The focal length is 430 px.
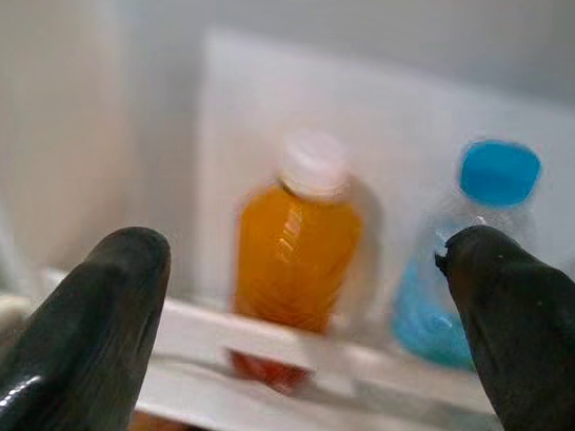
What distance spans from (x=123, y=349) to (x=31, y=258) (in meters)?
0.161

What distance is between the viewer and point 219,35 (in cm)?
18.8

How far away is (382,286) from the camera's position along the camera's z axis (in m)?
0.271

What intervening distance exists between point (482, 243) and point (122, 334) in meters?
0.072

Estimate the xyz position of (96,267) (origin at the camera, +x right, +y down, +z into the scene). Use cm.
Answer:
(-3.3, 0.9, 7.3)

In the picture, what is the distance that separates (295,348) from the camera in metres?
0.218

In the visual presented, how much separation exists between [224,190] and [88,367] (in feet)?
0.605

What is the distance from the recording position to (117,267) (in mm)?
74

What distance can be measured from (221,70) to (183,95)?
2.4 centimetres

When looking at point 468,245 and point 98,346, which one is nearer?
point 98,346

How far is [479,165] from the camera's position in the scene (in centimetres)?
16.5

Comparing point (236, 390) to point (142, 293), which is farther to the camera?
point (236, 390)

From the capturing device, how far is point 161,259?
0.089 metres

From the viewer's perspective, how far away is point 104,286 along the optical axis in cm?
6.9

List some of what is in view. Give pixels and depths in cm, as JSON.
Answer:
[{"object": "blue cap", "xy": [500, 173], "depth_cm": 16.3}, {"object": "orange juice bottle", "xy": [299, 240], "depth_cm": 20.5}]

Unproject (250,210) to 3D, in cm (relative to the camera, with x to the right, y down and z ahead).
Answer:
(-1.9, -0.2, 21.6)

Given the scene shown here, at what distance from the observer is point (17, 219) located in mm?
188

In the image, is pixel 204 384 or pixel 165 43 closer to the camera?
pixel 165 43
